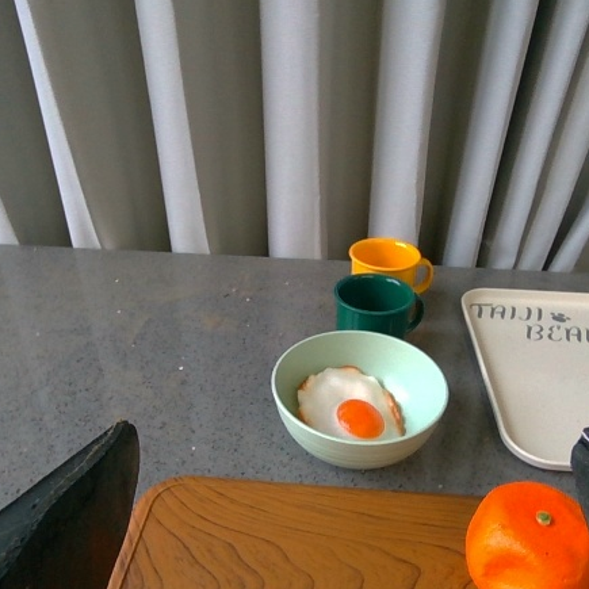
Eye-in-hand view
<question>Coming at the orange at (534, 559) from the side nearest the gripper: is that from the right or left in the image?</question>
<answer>Left</answer>
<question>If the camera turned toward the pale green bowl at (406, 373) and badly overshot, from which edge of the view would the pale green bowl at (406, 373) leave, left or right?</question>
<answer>Left</answer>
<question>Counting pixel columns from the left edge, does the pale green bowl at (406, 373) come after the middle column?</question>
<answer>Yes</answer>
